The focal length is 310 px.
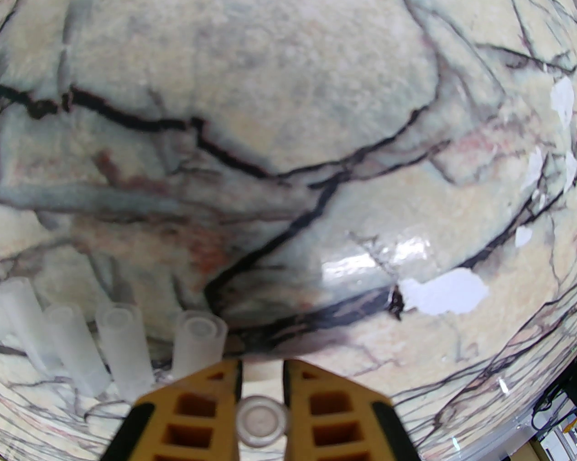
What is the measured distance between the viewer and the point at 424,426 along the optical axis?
0.483 ft

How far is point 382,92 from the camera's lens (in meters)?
0.07

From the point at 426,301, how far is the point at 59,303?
0.432 ft

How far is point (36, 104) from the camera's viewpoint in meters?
0.06

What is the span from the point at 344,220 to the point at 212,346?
0.06m

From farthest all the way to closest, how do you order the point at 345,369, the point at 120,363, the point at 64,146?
the point at 345,369 → the point at 120,363 → the point at 64,146

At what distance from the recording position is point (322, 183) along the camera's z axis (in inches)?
3.13

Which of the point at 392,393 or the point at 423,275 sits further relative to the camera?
the point at 392,393

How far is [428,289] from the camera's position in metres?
0.10

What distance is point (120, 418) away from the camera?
0.348 feet

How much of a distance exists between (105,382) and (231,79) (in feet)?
0.38

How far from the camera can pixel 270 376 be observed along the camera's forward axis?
4.06 inches

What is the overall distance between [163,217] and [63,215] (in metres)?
0.03

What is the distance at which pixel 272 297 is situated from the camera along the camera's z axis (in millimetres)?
90

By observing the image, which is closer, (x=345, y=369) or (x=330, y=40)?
(x=330, y=40)

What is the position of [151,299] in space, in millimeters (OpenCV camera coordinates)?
(-41, 21, 84)

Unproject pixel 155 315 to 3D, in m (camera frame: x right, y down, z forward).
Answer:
(-0.041, 0.027, 0.087)
